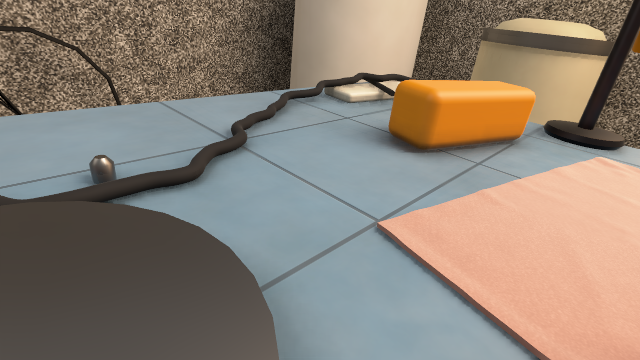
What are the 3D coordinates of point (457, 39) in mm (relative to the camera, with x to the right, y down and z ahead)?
(736, -752, 1835)

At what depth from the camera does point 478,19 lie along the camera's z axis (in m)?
1.74

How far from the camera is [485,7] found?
5.597 ft

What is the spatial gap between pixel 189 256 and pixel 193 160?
0.613 feet

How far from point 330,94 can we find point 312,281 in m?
0.58

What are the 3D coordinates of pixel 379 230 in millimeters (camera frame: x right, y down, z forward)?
(52, 44, 300)

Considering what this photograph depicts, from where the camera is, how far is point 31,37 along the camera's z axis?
125.5cm

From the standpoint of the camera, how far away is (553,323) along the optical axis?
0.22 m

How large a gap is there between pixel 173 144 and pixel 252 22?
167.1 cm

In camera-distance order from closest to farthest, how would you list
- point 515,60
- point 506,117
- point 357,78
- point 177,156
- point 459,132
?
point 177,156 → point 459,132 → point 506,117 → point 357,78 → point 515,60

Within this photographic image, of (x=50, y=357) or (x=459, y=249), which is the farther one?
(x=459, y=249)

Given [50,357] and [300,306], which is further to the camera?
[300,306]

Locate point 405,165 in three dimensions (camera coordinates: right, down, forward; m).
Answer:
(0.110, -0.019, 0.442)

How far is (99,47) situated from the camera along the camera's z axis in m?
1.42

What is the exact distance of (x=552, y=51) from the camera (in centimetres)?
123.9

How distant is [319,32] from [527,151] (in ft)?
3.92

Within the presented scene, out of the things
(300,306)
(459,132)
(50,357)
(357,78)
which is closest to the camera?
(50,357)

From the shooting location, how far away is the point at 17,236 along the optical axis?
0.602 feet

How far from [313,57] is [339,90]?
0.93 meters

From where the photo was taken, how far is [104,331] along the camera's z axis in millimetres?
136

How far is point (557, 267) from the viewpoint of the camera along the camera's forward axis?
0.27 m

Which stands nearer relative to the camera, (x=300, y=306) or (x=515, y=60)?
(x=300, y=306)

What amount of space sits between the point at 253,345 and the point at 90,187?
0.22m
